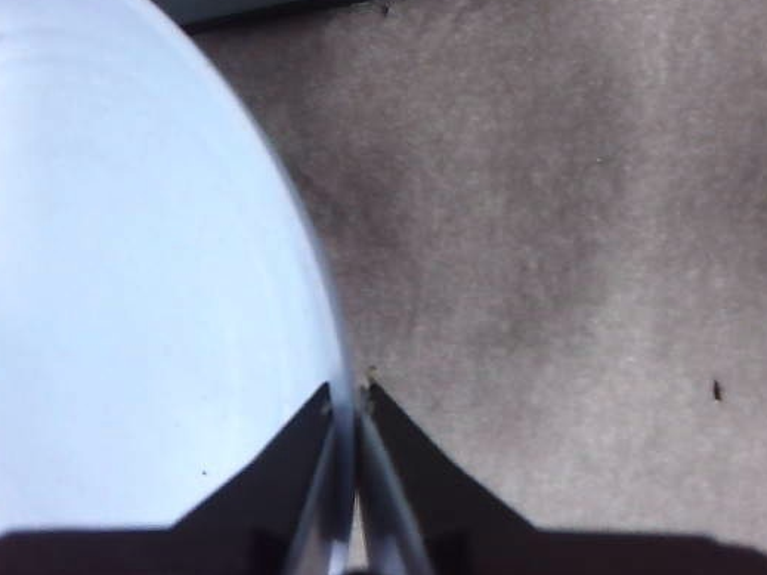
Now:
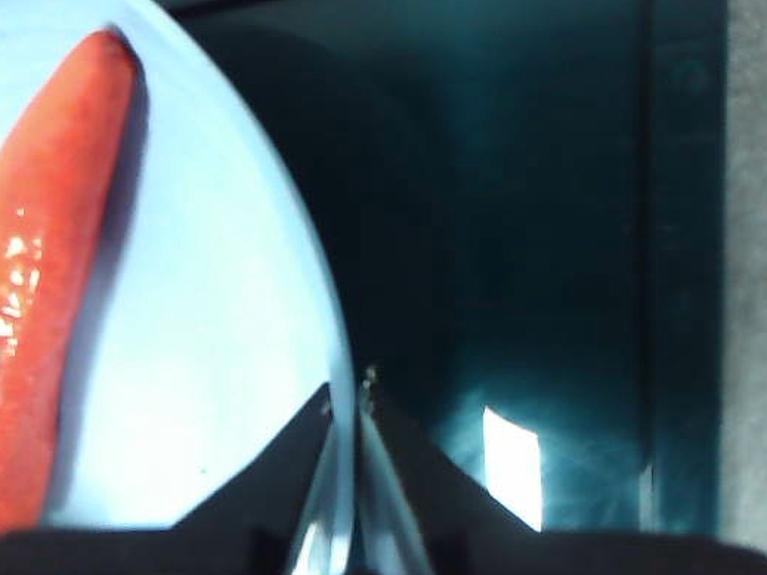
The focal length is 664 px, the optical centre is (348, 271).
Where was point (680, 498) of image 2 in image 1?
out of view
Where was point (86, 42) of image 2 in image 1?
out of view
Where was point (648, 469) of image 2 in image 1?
out of view
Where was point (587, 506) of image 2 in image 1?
out of view
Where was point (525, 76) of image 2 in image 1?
out of view
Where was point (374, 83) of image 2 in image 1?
out of view
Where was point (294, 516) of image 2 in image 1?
on the gripper
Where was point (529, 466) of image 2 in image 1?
out of view
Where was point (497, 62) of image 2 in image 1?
out of view
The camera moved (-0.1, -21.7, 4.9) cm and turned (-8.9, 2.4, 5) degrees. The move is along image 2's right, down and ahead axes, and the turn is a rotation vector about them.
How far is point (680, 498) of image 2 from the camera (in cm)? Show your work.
In image 1: out of view, so can't triangulate
Depth by eye: about 13.7 cm
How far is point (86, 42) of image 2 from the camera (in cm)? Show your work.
In image 1: out of view, so can't triangulate
Depth by eye: about 15.3 cm
